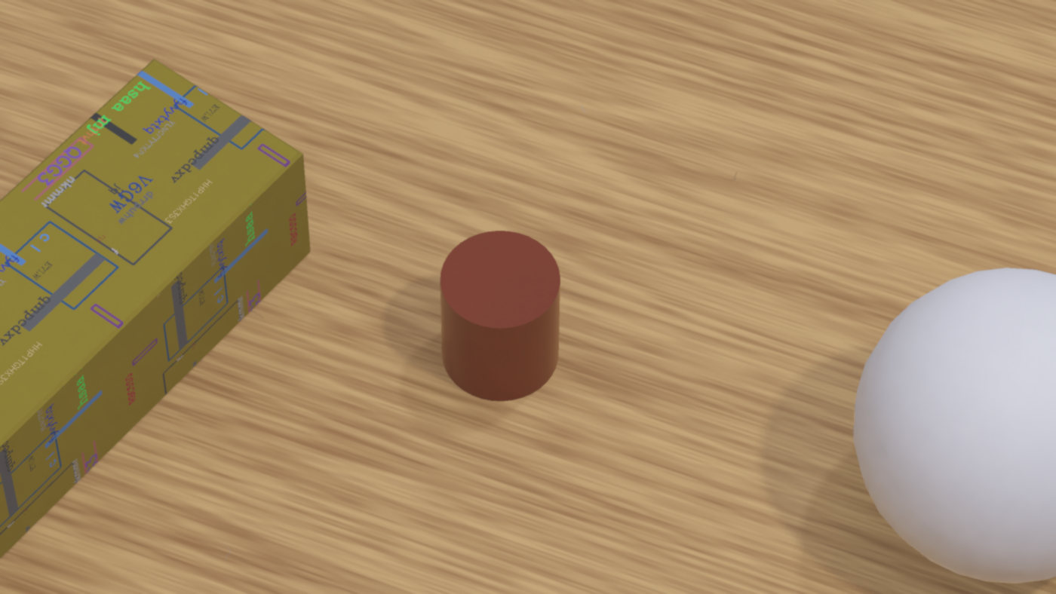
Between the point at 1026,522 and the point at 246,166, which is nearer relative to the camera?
the point at 1026,522

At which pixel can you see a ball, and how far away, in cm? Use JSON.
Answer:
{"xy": [968, 425], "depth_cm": 73.0}

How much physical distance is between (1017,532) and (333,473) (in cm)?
15.5

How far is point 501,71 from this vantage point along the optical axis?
85.8cm

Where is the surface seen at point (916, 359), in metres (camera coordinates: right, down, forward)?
(0.080, 0.013, 0.740)

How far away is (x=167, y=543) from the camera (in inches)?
30.76

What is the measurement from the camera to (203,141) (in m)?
0.797

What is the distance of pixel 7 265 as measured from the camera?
0.777 meters

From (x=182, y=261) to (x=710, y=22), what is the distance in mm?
160

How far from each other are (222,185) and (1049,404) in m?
0.190

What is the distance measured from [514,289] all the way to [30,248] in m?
0.106

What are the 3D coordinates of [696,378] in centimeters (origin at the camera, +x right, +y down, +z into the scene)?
(3.8, 1.8, 80.7)

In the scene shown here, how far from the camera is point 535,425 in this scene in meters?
0.800

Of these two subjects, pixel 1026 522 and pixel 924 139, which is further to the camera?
pixel 924 139

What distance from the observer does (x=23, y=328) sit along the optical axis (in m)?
0.767

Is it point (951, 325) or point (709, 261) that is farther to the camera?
point (709, 261)

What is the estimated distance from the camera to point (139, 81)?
2.646 feet

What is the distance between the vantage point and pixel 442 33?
86.5 cm
